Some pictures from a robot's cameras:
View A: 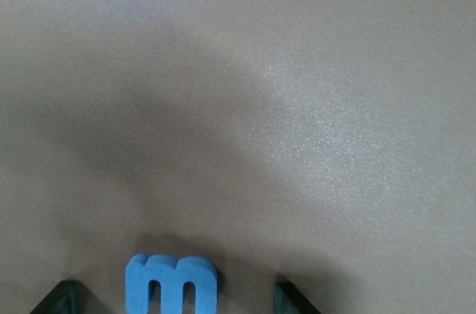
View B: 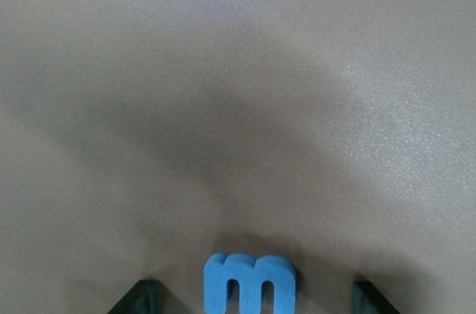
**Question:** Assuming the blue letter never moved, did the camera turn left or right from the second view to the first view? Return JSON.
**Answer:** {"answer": "right"}

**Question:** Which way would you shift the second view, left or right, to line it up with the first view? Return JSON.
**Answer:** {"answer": "left"}

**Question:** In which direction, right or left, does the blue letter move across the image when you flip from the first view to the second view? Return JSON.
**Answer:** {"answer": "right"}

